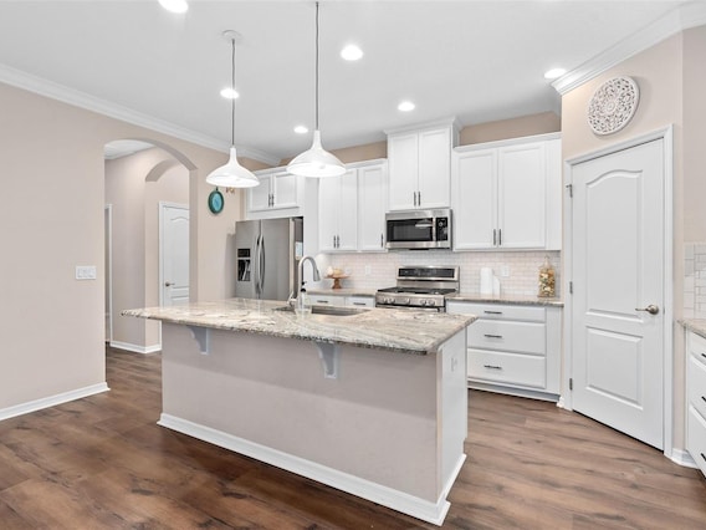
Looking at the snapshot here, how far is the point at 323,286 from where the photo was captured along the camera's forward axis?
511 centimetres

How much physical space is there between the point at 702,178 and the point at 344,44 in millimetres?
2418

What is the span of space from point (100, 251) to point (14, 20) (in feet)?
6.30

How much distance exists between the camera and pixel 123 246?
5.43m

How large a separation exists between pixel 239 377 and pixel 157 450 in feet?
2.39

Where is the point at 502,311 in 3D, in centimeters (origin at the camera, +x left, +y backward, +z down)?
(-137, -347, 43)

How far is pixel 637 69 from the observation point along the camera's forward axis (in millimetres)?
2616

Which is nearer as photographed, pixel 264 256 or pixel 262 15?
pixel 262 15

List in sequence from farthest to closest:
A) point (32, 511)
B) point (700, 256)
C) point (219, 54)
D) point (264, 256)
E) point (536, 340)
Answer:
1. point (264, 256)
2. point (536, 340)
3. point (219, 54)
4. point (700, 256)
5. point (32, 511)

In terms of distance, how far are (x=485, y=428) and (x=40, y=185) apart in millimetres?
4111

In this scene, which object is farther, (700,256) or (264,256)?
(264,256)

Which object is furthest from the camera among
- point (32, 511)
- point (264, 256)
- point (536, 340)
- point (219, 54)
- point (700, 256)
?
point (264, 256)

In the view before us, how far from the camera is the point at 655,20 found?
238 centimetres

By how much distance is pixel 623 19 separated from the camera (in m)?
2.39

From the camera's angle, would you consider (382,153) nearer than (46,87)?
No

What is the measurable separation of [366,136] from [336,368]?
3360 millimetres

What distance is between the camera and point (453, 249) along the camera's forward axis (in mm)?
4055

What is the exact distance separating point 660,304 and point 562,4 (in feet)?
6.41

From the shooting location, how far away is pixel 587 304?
298cm

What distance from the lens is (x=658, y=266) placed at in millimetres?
2463

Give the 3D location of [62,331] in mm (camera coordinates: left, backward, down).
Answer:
(2588, -3426, 594)

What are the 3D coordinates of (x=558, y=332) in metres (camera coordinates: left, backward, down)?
(-1.75, -3.24, 0.58)

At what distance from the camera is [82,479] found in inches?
86.1
